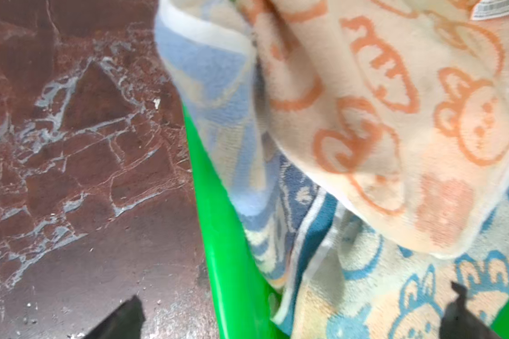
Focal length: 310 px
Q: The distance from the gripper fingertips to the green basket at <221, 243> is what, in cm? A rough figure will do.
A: 5
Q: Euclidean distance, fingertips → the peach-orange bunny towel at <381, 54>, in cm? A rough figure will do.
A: 13
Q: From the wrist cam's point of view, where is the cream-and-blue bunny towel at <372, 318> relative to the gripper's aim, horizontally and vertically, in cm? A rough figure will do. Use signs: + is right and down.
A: [6, 10]
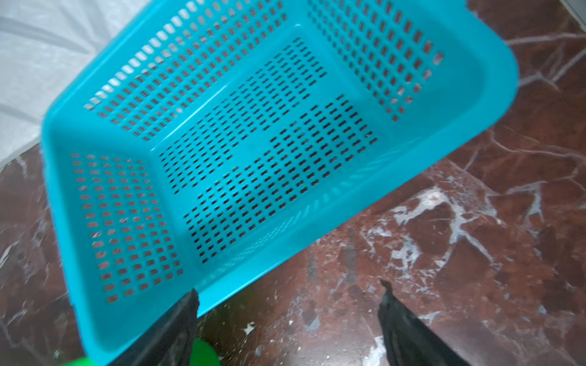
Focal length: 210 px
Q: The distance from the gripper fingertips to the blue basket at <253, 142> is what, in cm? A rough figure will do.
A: 20
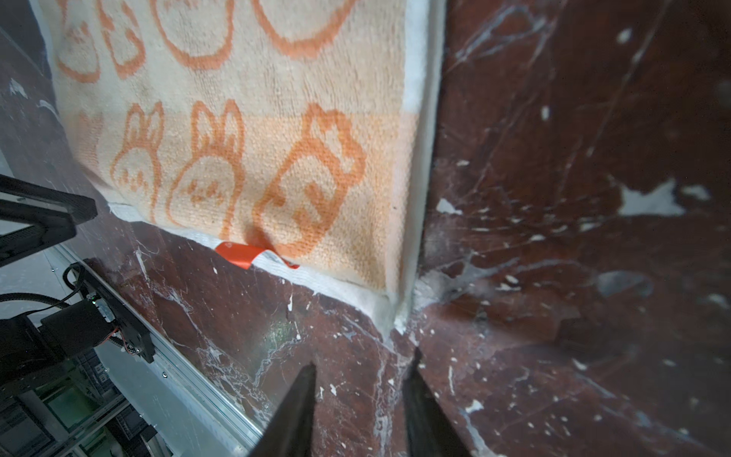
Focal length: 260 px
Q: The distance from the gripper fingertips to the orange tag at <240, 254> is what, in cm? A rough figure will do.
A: 8
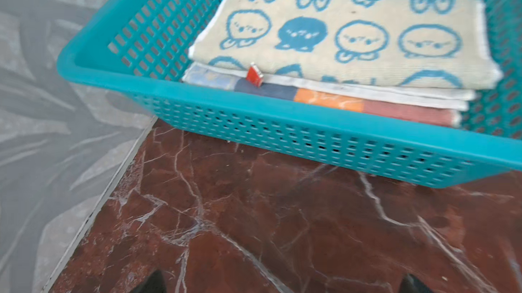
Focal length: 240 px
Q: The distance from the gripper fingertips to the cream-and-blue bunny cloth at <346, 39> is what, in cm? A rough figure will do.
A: 22
